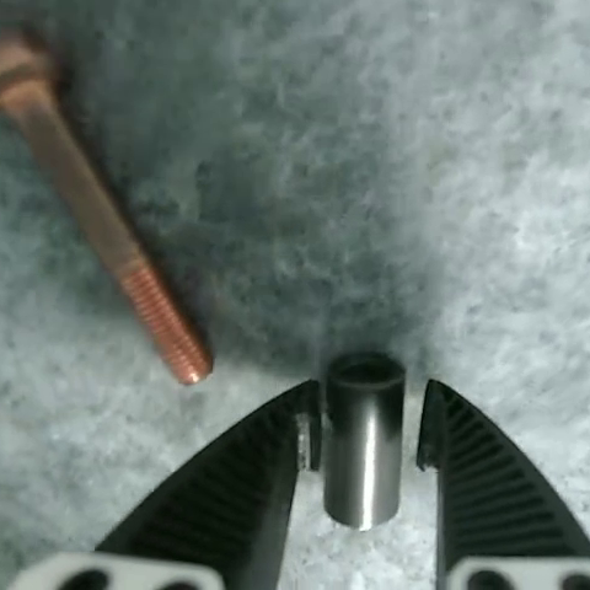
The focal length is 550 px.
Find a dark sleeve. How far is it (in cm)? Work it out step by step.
Location: (365, 454)
Edge pixels: (360, 529), (366, 352)
Size in pixels = sqrt((366 - 360)^2 + (529 - 352)^2) = 177 px
True size: about 3.7 cm
Distance = focal length * true size / size in pixels = 550 * 3.7 / 177 = 11.5 cm
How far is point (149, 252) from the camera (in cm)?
11.6
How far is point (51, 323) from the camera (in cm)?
12.2
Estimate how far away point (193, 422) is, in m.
0.129
